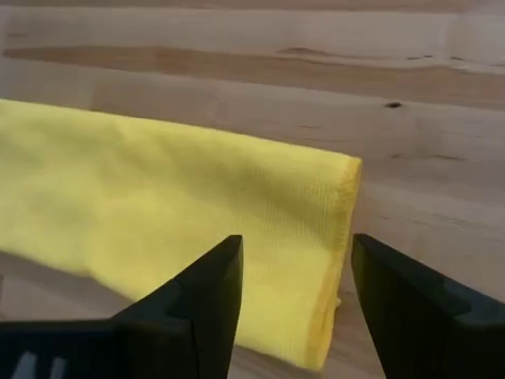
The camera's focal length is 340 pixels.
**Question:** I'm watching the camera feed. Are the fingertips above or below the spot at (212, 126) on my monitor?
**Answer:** Below

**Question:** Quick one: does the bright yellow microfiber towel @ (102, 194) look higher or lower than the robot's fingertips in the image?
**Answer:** Higher

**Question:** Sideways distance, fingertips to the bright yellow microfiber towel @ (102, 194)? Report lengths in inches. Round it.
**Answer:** Left by 5 in

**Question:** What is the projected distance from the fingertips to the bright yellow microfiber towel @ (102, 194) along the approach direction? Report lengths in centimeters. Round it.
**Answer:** Approximately 10 cm

